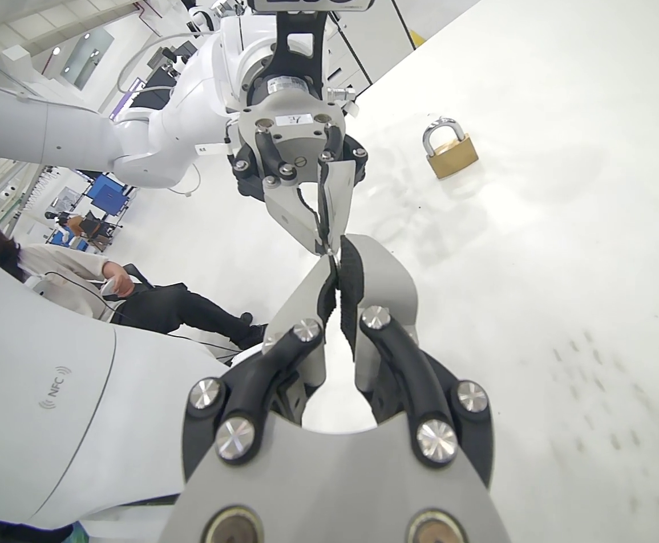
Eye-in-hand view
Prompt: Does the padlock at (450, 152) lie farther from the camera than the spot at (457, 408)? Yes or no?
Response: Yes

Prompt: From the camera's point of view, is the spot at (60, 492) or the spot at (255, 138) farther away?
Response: The spot at (60, 492)

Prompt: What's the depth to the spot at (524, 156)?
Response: Roughly 243mm

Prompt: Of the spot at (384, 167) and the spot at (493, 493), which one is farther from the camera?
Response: The spot at (384, 167)

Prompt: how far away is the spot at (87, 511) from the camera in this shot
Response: Roughly 252mm

